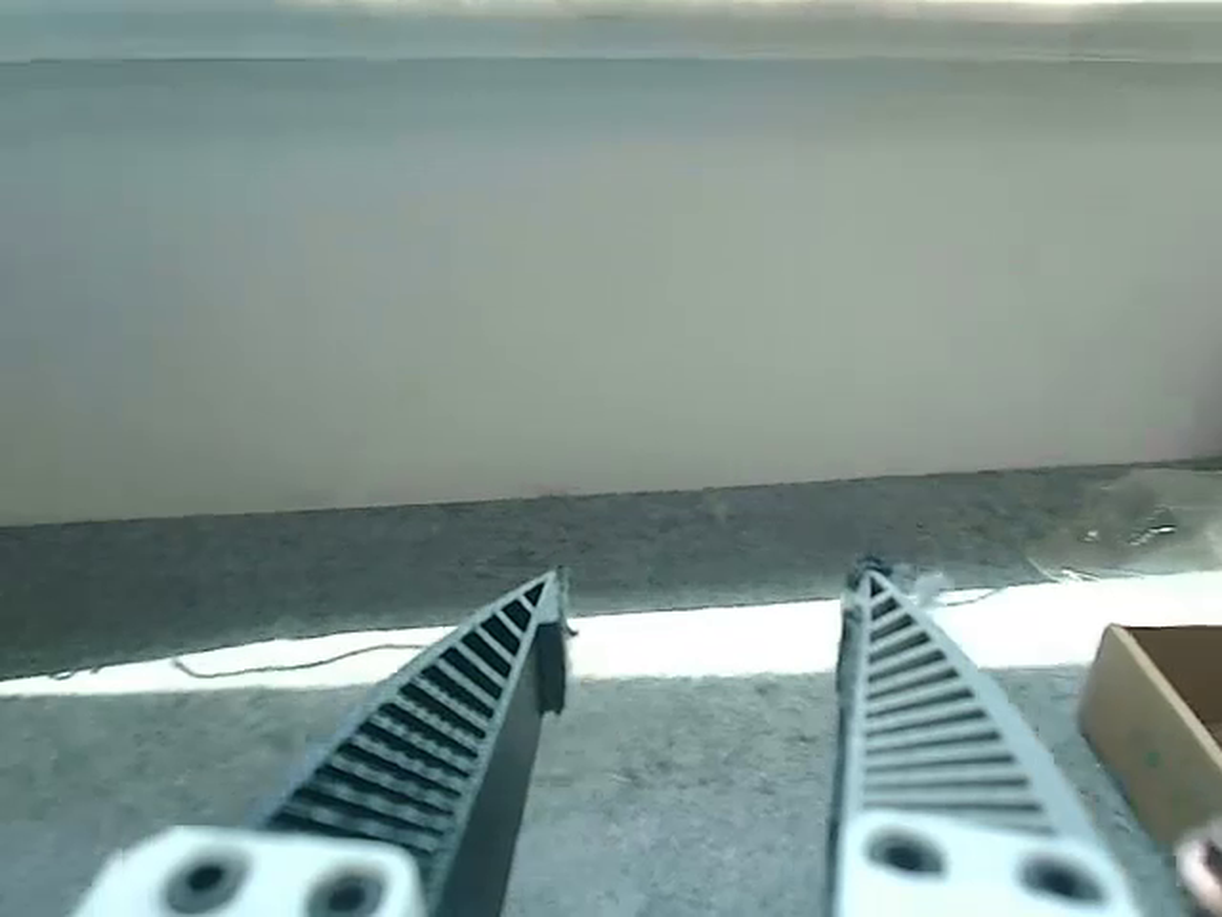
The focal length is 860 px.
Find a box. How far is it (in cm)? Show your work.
Pixel: (1163, 721)
Endpoints: (1150, 627), (1150, 833)
Span in the image = 833 - 627 = 206 px
True span ≈ 7.4 cm
Distance from the camera = focal length · true span / span in the image = 860 · 7.4 / 206 = 30.9 cm
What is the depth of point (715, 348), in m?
0.491
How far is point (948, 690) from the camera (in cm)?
9.0
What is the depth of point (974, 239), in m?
0.480
